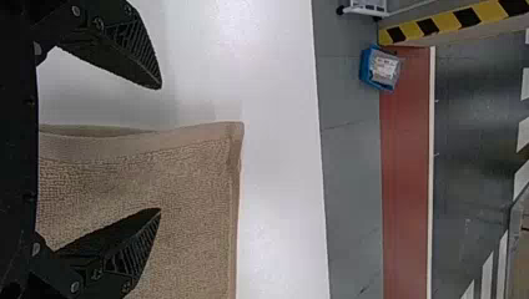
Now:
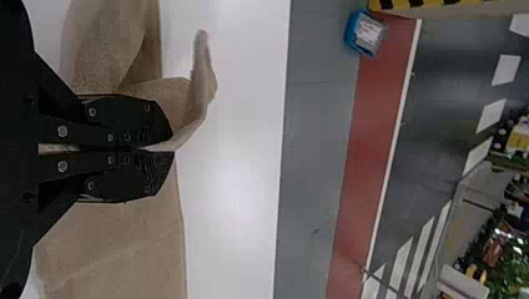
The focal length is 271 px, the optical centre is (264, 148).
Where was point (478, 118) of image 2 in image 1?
[516, 136]
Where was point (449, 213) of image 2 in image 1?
[509, 246]
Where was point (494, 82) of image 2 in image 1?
[523, 97]
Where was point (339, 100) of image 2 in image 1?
[365, 140]
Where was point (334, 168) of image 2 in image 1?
[372, 215]
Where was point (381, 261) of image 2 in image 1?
out of view
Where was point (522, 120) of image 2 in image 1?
out of view
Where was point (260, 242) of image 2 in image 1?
out of view
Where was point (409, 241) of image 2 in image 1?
[471, 285]
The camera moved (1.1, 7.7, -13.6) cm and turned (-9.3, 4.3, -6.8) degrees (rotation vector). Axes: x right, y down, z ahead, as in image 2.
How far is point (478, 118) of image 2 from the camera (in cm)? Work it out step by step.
Match in image 1: (516, 136)
Lens distortion: small
Corrected for the turn = (516, 136) rotated by (9.3, -4.3, 6.8) degrees = (485, 121)
Disparity in x = 485 - 478 = 7 px, too small to triangulate
Depth: about 505.5 cm
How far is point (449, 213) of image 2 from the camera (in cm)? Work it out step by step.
Match in image 1: (509, 246)
Lens distortion: small
Corrected for the turn = (509, 246) rotated by (9.3, -4.3, 6.8) degrees = (455, 218)
Disparity in x = 455 - 449 = 6 px, too small to triangulate
Depth: about 551.6 cm
